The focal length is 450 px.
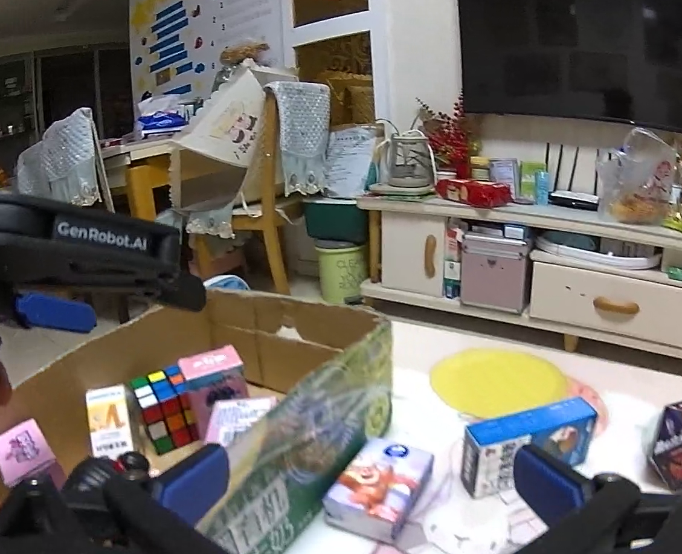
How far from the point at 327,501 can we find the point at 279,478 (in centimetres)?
4.8

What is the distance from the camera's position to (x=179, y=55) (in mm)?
2258

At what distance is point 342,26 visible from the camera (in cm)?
164.2

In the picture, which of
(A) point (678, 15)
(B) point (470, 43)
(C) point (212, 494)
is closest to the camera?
(C) point (212, 494)

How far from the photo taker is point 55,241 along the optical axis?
11.9cm

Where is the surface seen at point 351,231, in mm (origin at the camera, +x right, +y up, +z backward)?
(38, 165, -1610)

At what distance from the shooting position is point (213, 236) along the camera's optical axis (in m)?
1.79

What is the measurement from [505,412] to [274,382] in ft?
0.67

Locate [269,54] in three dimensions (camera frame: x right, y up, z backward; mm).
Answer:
(-340, 1039, -1894)

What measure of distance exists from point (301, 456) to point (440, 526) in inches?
4.01

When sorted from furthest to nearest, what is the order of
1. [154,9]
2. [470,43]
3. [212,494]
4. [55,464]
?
1. [154,9]
2. [470,43]
3. [55,464]
4. [212,494]

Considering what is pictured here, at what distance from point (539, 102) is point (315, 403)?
4.629ft

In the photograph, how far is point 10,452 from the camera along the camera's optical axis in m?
0.23

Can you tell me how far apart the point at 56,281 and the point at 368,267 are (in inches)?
60.40

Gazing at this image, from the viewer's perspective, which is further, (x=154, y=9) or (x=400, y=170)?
(x=154, y=9)

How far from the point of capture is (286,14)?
176.9 cm

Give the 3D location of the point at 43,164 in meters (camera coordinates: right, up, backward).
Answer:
(-1.153, 0.478, -1.435)

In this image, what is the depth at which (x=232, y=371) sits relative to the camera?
0.30m

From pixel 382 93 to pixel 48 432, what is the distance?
1.64 m

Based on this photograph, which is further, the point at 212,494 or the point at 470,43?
the point at 470,43

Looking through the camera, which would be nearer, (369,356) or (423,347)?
(369,356)

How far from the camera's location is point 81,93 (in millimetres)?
3657

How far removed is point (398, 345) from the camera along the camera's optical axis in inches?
19.14
